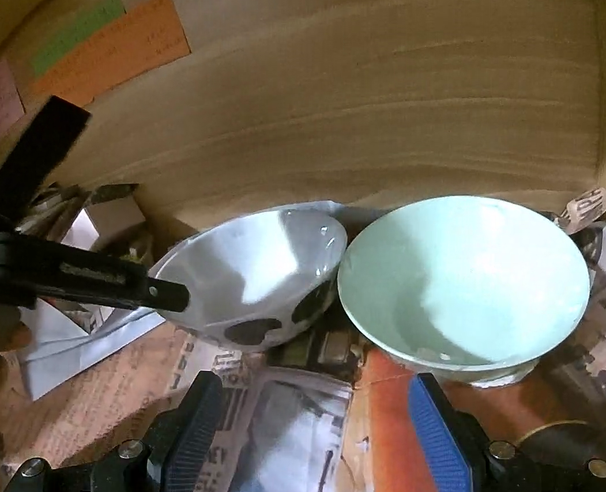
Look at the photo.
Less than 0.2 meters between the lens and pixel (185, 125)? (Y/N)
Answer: N
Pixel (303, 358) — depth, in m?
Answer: About 0.218 meters from the camera.
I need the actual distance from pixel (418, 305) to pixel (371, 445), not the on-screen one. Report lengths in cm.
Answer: About 10.2 centimeters apart.
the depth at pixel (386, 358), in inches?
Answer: Around 7.9 inches.
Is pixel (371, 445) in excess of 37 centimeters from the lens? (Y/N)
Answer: N
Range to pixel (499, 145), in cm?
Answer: The camera is 23.9 centimeters from pixel (499, 145).
